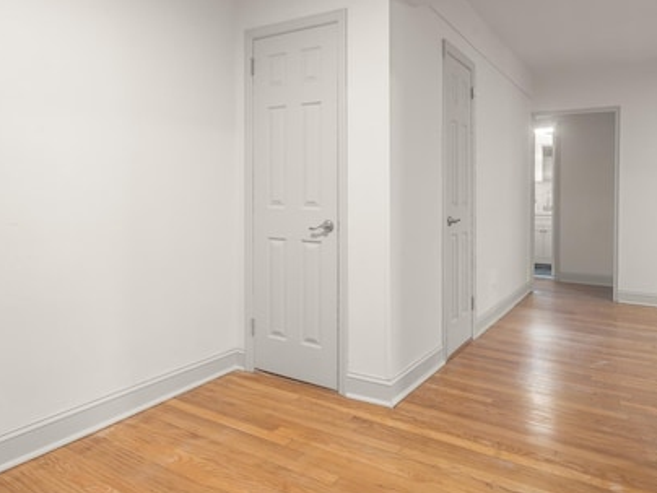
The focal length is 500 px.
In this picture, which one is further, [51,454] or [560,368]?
[560,368]

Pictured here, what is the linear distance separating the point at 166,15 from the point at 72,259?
1.49 meters

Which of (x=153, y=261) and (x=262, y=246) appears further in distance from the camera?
(x=262, y=246)

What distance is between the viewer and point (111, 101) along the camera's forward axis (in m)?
2.48

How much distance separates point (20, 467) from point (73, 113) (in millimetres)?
1620

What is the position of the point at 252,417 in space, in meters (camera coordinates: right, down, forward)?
(-0.41, 0.91, 2.72)

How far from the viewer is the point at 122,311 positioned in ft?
8.67

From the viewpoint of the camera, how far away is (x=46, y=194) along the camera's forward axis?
7.32 feet

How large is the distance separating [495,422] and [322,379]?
998 mm

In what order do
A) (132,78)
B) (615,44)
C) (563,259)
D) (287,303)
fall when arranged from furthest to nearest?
(563,259) → (615,44) → (287,303) → (132,78)

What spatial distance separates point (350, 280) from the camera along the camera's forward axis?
298 centimetres

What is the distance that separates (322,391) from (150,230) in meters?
1.41

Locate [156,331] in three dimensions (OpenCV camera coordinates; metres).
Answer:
(-0.99, 0.48, 2.85)

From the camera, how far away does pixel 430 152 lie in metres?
3.30

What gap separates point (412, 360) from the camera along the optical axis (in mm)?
3156

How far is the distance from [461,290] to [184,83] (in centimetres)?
253

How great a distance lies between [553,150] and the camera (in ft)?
22.8

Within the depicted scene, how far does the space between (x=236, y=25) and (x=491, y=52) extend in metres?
2.48

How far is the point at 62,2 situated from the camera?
2.24 metres

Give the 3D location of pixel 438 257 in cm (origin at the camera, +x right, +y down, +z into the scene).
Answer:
(75, 7, 350)

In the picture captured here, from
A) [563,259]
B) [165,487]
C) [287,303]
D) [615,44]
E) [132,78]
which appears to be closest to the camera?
[165,487]

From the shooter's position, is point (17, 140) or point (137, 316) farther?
point (137, 316)

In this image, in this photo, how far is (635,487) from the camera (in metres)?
2.15
